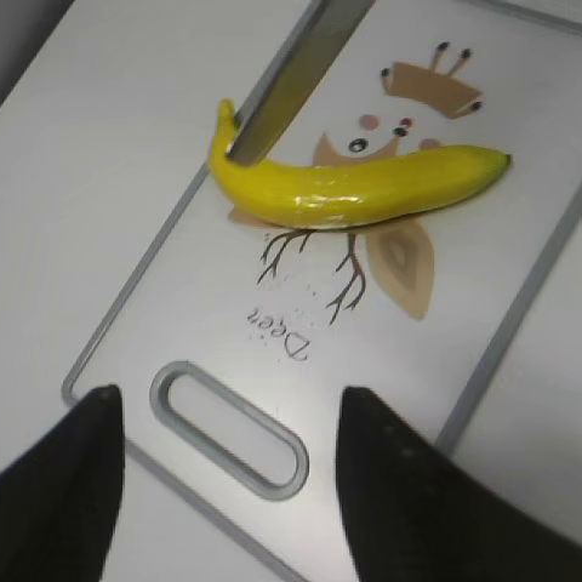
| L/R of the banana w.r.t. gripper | right |
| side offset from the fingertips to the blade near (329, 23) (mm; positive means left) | -74 |
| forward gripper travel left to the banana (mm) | 237 |
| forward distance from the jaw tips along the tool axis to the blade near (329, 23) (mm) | 355 |
